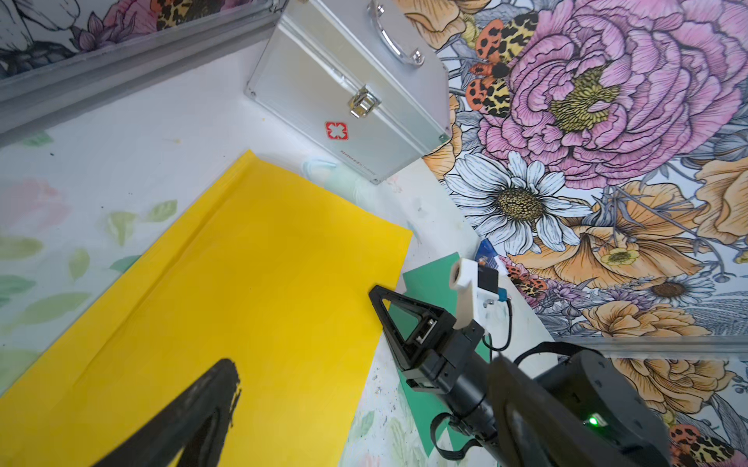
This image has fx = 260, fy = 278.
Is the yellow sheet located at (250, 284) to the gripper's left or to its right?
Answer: From what I can see, left.
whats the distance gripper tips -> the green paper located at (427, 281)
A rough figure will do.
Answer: Something like 42 centimetres.
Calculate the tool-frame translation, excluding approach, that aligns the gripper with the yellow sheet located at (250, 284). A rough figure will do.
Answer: Go 12 centimetres to the left and 8 centimetres down.
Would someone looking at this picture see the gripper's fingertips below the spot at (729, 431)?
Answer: No.
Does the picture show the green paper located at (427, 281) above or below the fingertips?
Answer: In the picture, the green paper located at (427, 281) is above the fingertips.
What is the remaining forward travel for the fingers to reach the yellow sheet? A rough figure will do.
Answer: About 15 centimetres along the axis.
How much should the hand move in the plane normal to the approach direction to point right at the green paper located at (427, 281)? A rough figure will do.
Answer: To line the gripper up with the green paper located at (427, 281) in its own frame, it should move 12 centimetres to the right and 23 centimetres down.
